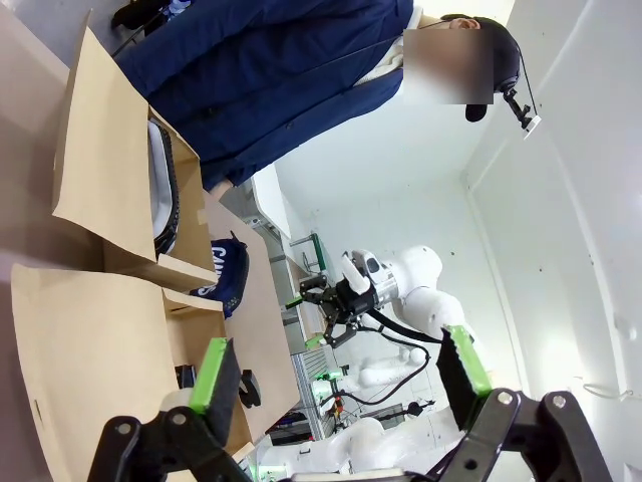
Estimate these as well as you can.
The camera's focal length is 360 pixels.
Prompt: Find the distance between point <95, 19> and the camera.
Response: 1.53m

Prompt: Need to know the nearer one: point <182, 253> or point <602, 313>.
Response: Point <182, 253>

Prompt: depth of point <189, 73>
Response: 0.60m

